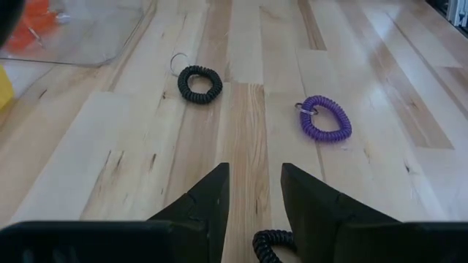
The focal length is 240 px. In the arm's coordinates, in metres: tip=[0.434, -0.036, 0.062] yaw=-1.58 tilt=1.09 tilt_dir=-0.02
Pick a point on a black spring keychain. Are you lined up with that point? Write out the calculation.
Black spring keychain: at (275, 245)
Where the gripper would land, going straight down: (249, 230)
Gap right in the image ≈ 0.016 m
Gap up in the image ≈ -0.011 m
Image right, in the arm's axes = (cos(yaw), sin(yaw)) = (cos(-1.58), sin(-1.58)) = (-0.009, -1.000)
Image up, in the arm's axes = (-sin(yaw), cos(yaw)) = (1.000, -0.009)
Move = gap right × image right + gap up × image up = 0.016 × (-0.009, -1.000) + (-0.011) × (1.000, -0.009) = (-0.011, -0.016) m
Goal = tip + move = (0.434, -0.036) + (-0.011, -0.016) = (0.423, -0.052) m
Distance to move = √((-0.011)² + (-0.016)²) = 0.019 m
Lined up (within 0.02 m)? 0.019 < 0.02, so yes
